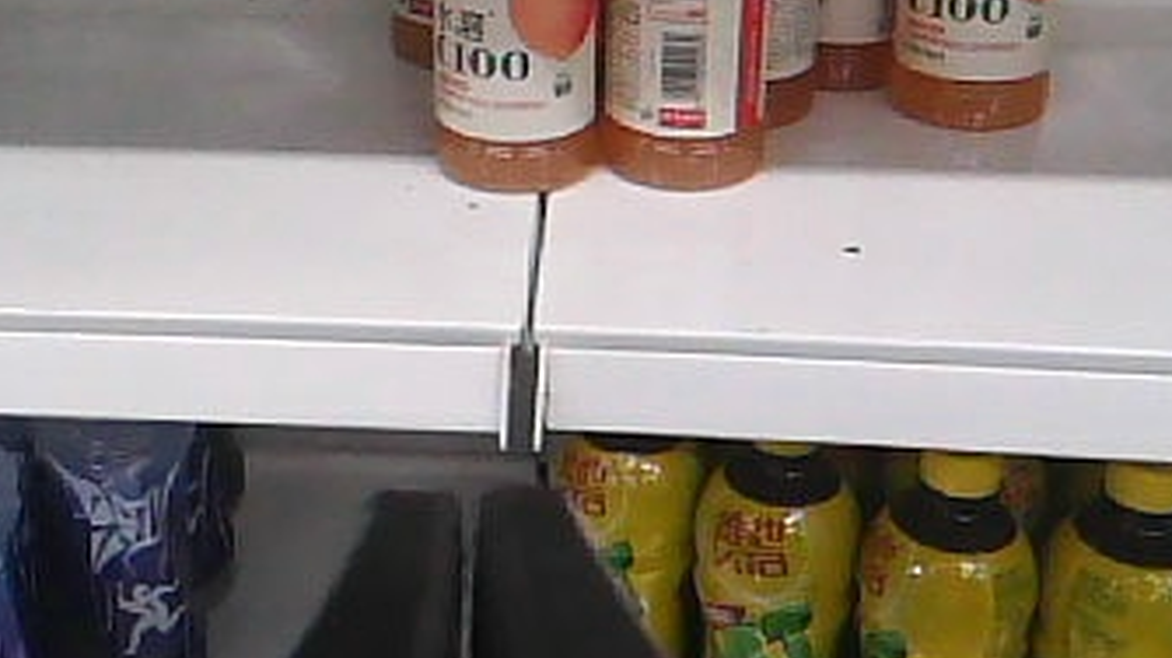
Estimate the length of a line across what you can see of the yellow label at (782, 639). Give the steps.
Actual size ≈ 5.3 cm
Edges: (704, 630), (833, 645)
Size in pixels = √((833 − 704)² + (645 − 630)²) = 130 px
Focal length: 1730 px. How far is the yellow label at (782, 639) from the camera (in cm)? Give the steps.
Depth = focal length × actual size ÷ size in pixels = 1730 × 5.3 ÷ 130 = 70.5 cm
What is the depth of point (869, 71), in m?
0.746
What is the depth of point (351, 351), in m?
0.569
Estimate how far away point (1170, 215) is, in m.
0.640
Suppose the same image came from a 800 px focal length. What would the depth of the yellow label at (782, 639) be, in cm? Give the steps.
Depth = focal length × actual size ÷ size in pixels = 800 × 5.3 ÷ 130 = 32.6 cm
